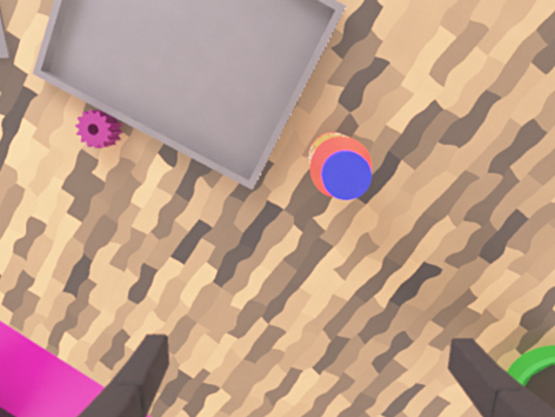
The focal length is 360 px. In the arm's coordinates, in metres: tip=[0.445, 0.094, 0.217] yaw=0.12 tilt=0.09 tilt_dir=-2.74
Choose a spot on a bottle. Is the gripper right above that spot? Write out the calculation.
Bottle: at (340, 167)
Spot straight below the gripper: (305, 181)
Error right in the image ≈ 0.021 m
Error up in the image ≈ 0.030 m
Image right, in the arm's axes = (cos(yaw), sin(yaw)) = (cos(0.12), sin(0.12)) = (0.993, 0.120)
Image up, in the arm's axes = (-sin(yaw), cos(yaw)) = (-0.120, 0.993)
Move = error right × image right + error up × image up = 0.021 × (0.993, 0.120) + 0.030 × (-0.120, 0.993) = (0.017, 0.032) m
New position = tip + move = (0.445, 0.094) + (0.017, 0.032) = (0.462, 0.126) m
Length of the move = √(0.017² + 0.032²) = 0.036 m
Lined up (within 0.02 m)? 0.036 ≥ 0.02, so no
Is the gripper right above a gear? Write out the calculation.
Gear: at (105, 126)
Spot straight below the gripper: (305, 181)
Error right in the image ≈ -0.183 m
Error up in the image ≈ 0.050 m
Image right, in the arm's axes = (cos(yaw), sin(yaw)) = (cos(0.12), sin(0.12)) = (0.993, 0.120)
Image up, in the arm's axes = (-sin(yaw), cos(yaw)) = (-0.120, 0.993)
Move = error right × image right + error up × image up = -0.183 × (0.993, 0.120) + 0.050 × (-0.120, 0.993) = (-0.188, 0.028) m
New position = tip + move = (0.445, 0.094) + (-0.188, 0.028) = (0.257, 0.122) m
Length of the move = √((-0.188)² + 0.028²) = 0.190 m
Lined up (within 0.02 m)? 0.190 ≥ 0.02, so no
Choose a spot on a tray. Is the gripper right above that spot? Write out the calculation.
Tray: at (192, 70)
Spot straight below the gripper: (305, 181)
Error right in the image ≈ -0.106 m
Error up in the image ≈ 0.100 m
Image right, in the arm's axes = (cos(yaw), sin(yaw)) = (cos(0.12), sin(0.12)) = (0.993, 0.120)
Image up, in the arm's axes = (-sin(yaw), cos(yaw)) = (-0.120, 0.993)
Move = error right × image right + error up × image up = -0.106 × (0.993, 0.120) + 0.100 × (-0.120, 0.993) = (-0.117, 0.087) m
New position = tip + move = (0.445, 0.094) + (-0.117, 0.087) = (0.328, 0.181) m
Length of the move = √((-0.117)² + 0.087²) = 0.146 m
Lined up (within 0.02 m)? 0.146 ≥ 0.02, so no
